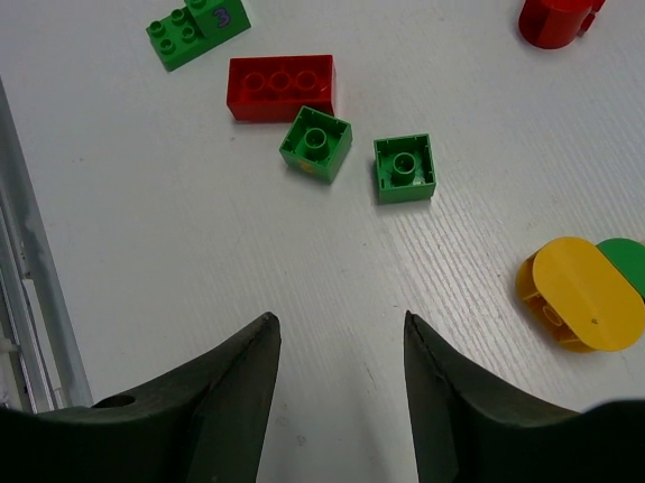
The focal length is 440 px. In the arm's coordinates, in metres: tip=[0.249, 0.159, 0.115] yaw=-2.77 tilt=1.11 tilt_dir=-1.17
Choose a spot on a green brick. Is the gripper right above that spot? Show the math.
Green brick: pixel (318, 142)
Spot straight below the gripper: (357, 345)
Gap right in the image ≈ -0.024 m
Gap up in the image ≈ 0.120 m
Image right, in the arm's axes = (cos(yaw), sin(yaw)) = (cos(-2.77), sin(-2.77)) = (-0.932, -0.363)
Image up, in the arm's axes = (-sin(yaw), cos(yaw)) = (0.363, -0.932)
Move = gap right × image right + gap up × image up = -0.024 × (-0.932, -0.363) + 0.120 × (0.363, -0.932) = (0.066, -0.103) m
Target = tip + move = (0.249, 0.159) + (0.066, -0.103) = (0.315, 0.056) m
Distance to move = √(0.066² + (-0.103)²) = 0.122 m
Lined up (within 0.02 m)? 0.122 ≥ 0.02, so no
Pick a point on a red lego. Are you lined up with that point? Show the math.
Red lego: pixel (267, 89)
Spot straight below the gripper: (357, 345)
Gap right in the image ≈ -0.055 m
Gap up in the image ≈ 0.153 m
Image right, in the arm's axes = (cos(yaw), sin(yaw)) = (cos(-2.77), sin(-2.77)) = (-0.932, -0.363)
Image up, in the arm's axes = (-sin(yaw), cos(yaw)) = (0.363, -0.932)
Move = gap right × image right + gap up × image up = -0.055 × (-0.932, -0.363) + 0.153 × (0.363, -0.932) = (0.107, -0.123) m
Target = tip + move = (0.249, 0.159) + (0.107, -0.123) = (0.356, 0.036) m
Distance to move = √(0.107² + (-0.123)²) = 0.163 m
Lined up (within 0.02 m)? 0.163 ≥ 0.02, so no
